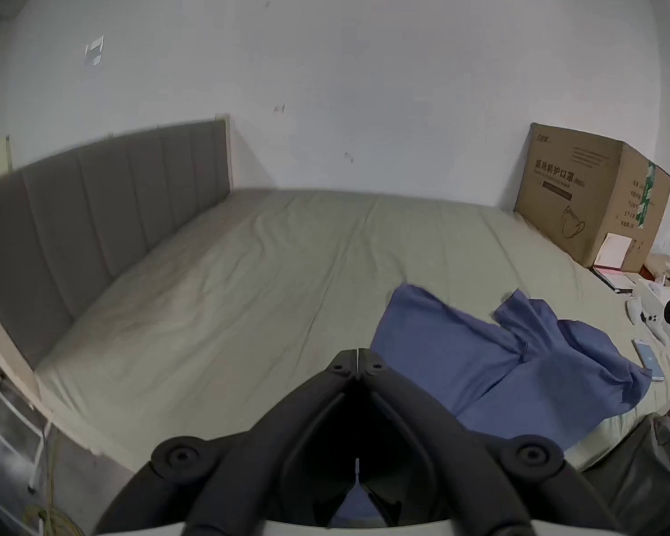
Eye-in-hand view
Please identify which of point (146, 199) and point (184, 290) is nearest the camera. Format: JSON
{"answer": "point (184, 290)"}
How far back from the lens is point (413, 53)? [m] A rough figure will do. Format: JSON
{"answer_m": 0.82}
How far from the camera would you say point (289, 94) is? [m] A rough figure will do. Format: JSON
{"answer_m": 0.97}
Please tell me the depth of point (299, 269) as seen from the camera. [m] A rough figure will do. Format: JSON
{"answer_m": 0.60}
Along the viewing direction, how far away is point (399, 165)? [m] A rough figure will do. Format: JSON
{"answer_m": 1.11}
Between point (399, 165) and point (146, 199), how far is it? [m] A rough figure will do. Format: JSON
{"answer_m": 1.04}
